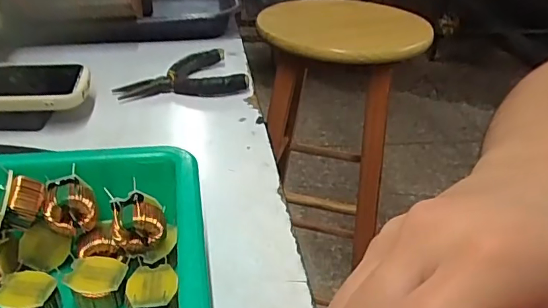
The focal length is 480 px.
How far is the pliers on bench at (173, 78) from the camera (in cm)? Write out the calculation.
Edge pixels: (112, 90), (248, 85)
Actual size ≈ 14.0 cm
Apparent size = √((248 - 112)² + (90 - 85)²) = 136 px
Distance = focal length · actual size / apparent size = 480 · 14.0 / 136 = 49.4 cm
